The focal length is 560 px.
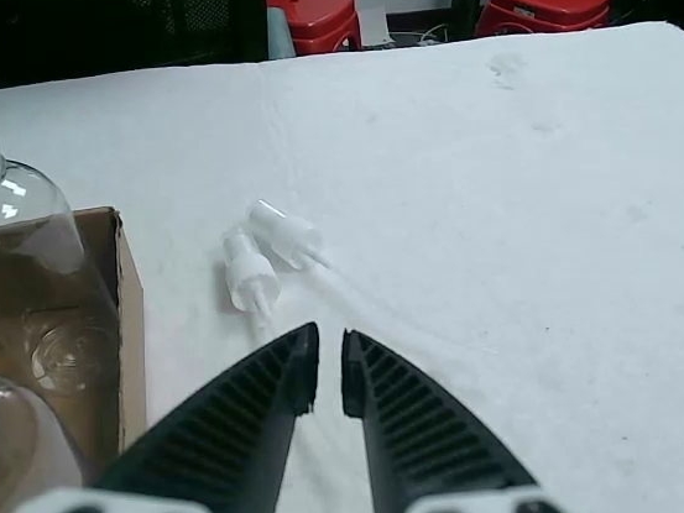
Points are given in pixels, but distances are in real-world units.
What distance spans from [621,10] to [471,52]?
1490 mm

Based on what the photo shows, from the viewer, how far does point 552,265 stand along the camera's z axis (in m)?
0.316

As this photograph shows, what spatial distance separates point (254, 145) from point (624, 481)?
0.294m

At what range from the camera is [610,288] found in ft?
0.998

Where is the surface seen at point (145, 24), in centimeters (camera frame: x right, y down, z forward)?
(-17.5, -20.7, 49.8)

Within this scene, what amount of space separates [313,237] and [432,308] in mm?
76

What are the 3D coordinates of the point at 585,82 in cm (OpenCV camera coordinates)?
(19.5, -14.0, 45.2)

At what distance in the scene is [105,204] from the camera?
13.81 inches

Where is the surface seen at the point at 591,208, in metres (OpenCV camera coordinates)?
(0.154, -0.030, 0.348)

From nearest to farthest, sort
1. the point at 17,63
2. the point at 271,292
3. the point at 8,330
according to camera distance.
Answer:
the point at 8,330, the point at 271,292, the point at 17,63

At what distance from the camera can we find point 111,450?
24.1cm

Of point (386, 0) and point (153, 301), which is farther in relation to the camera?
point (386, 0)

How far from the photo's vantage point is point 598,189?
14.19 inches

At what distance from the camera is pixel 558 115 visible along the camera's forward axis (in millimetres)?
420

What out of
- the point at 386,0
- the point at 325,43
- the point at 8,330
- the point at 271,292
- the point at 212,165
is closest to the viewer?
the point at 8,330

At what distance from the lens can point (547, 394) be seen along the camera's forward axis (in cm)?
26.0

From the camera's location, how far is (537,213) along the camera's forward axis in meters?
0.345

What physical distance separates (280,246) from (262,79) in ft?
0.667

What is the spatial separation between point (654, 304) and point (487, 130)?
17.0 centimetres

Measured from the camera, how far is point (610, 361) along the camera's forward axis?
27.3 cm

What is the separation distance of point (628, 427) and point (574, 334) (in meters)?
0.050

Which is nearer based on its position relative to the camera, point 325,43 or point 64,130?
point 64,130

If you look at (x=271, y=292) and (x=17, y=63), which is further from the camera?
(x=17, y=63)
